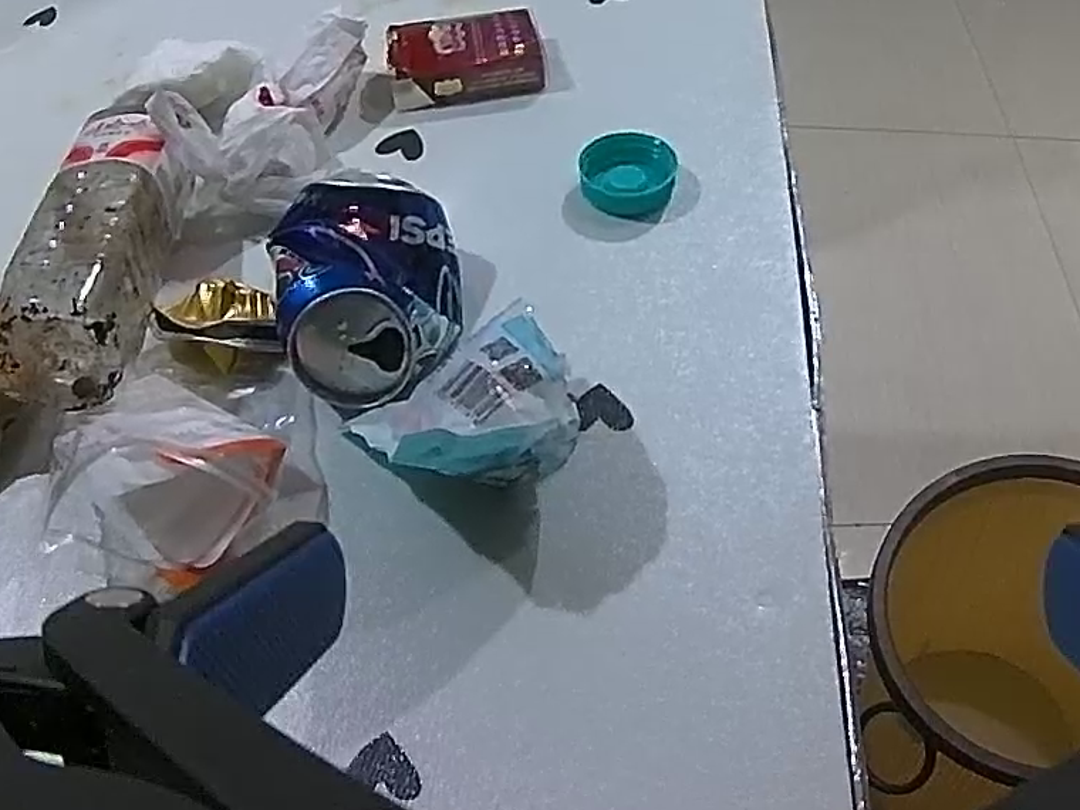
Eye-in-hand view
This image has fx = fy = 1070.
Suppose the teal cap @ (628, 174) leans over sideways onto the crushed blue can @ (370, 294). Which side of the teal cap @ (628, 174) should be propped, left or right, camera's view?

left

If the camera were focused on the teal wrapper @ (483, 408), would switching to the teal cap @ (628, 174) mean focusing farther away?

yes

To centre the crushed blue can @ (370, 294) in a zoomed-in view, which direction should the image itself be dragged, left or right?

right

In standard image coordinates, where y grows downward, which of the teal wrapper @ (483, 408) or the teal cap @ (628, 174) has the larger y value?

the teal wrapper

